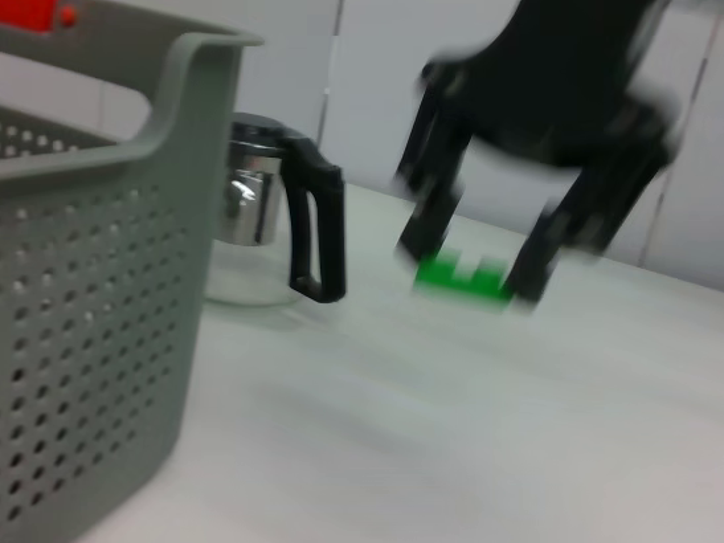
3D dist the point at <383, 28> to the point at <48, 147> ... 22.8 inches
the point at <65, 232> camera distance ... 9.6 inches
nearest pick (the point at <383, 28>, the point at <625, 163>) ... The point at <625, 163>
